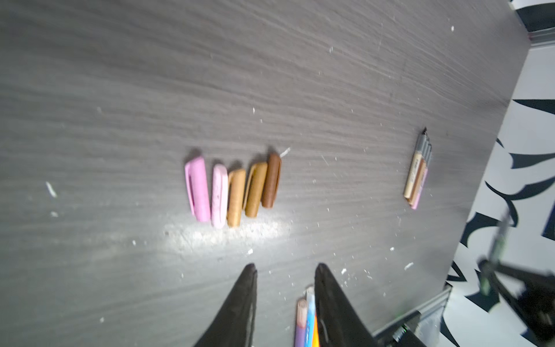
Input: How far does the camera sit from the spot at (364, 272)? [cm]
Output: 37.1cm
Input: How far does the camera sit from the spot at (115, 200)? [cm]
Output: 15.8cm
Input: How far does the camera sit from the spot at (113, 321)? [cm]
Output: 17.8cm
Input: How far does the camera sit from the spot at (438, 324)? [cm]
Output: 66.6cm
Input: How far does the camera sit from the spot at (401, 86)? [cm]
Output: 29.5cm
Input: How far does the camera sit from the spot at (216, 283)? [cm]
Output: 22.1cm
Input: How distant is the spot at (438, 324) from the spot at (320, 58)? [cm]
Output: 91.3cm
